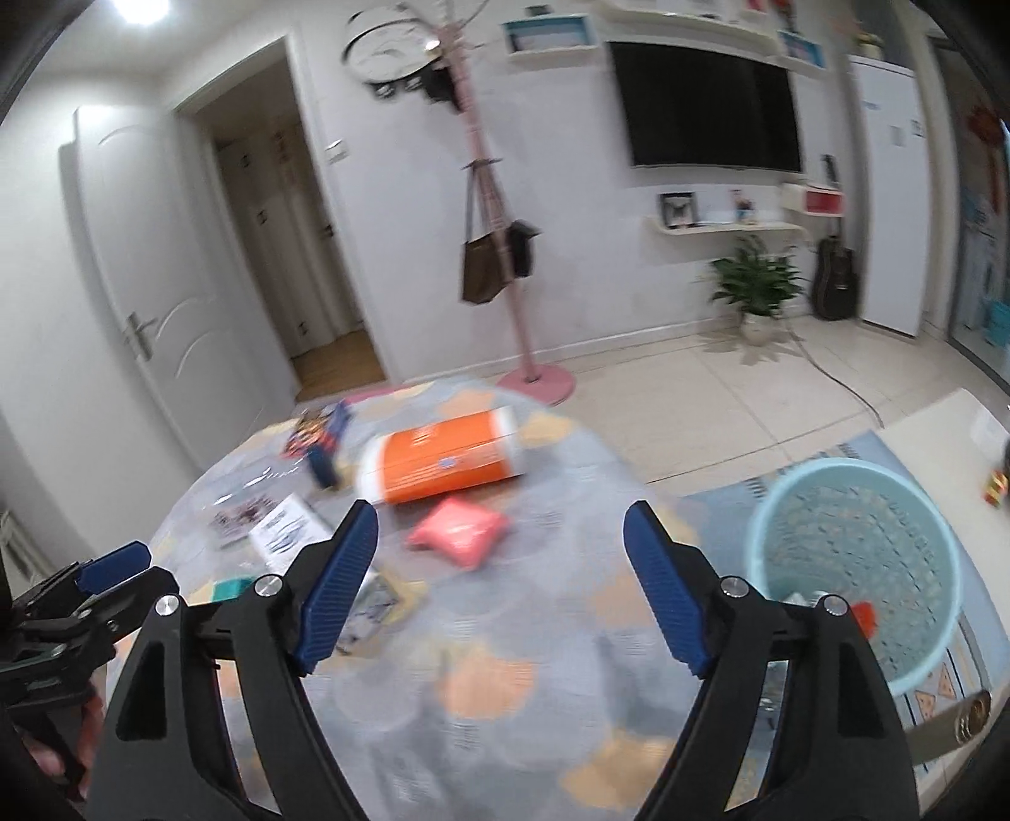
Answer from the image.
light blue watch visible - nope
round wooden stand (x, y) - round wooden stand not visible
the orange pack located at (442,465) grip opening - 5 centimeters
